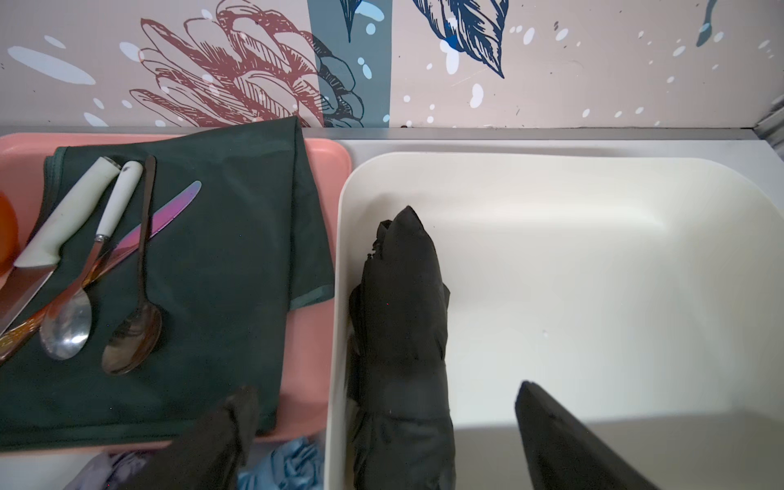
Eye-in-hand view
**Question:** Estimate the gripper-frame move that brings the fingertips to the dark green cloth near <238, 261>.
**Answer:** The gripper should go 134 millimetres left, 40 millimetres down and 151 millimetres forward.

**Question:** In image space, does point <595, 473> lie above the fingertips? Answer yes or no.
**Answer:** No.

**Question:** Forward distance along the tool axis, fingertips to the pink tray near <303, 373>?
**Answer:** About 90 millimetres along the axis.

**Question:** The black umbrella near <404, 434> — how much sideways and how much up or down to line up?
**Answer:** 10 millimetres right and 78 millimetres down.

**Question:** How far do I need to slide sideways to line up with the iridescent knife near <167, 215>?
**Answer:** Looks like 214 millimetres left.

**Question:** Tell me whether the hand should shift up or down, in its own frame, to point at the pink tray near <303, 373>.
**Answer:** To aim directly at the pink tray near <303, 373>, the end effector must shift, in its own frame, down.

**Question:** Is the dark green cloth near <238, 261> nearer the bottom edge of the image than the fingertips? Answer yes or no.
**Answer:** No.

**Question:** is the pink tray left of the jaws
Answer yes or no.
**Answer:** yes

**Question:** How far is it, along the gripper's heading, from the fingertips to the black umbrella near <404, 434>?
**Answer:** That'd be 32 millimetres.

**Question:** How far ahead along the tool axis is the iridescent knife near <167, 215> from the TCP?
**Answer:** The iridescent knife near <167, 215> is 187 millimetres ahead.

